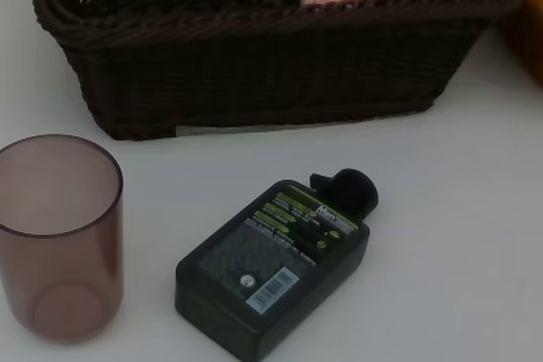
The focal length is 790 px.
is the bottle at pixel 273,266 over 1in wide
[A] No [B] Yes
[B] Yes
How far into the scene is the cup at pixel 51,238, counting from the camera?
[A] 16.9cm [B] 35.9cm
[B] 35.9cm
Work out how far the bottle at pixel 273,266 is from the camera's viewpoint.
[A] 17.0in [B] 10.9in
[A] 17.0in
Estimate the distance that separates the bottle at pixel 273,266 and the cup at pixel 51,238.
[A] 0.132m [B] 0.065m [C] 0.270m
[A] 0.132m
